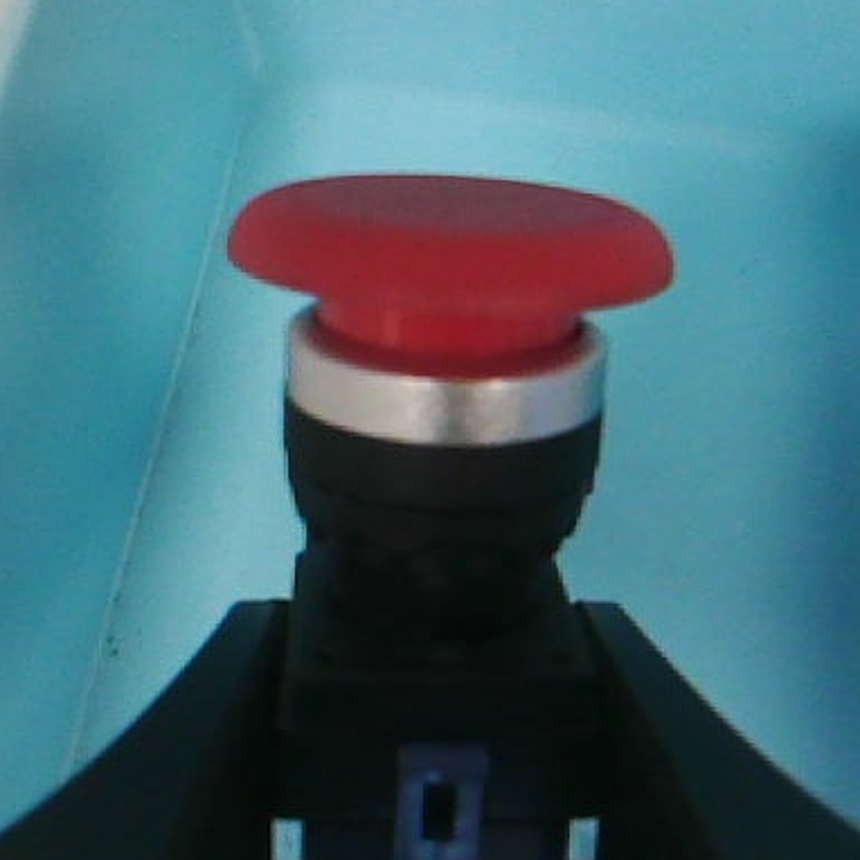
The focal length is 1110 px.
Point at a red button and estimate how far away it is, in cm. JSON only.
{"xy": [426, 266], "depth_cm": 9.1}
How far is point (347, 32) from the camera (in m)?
0.28
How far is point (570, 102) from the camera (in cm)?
29.0
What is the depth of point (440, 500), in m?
0.10
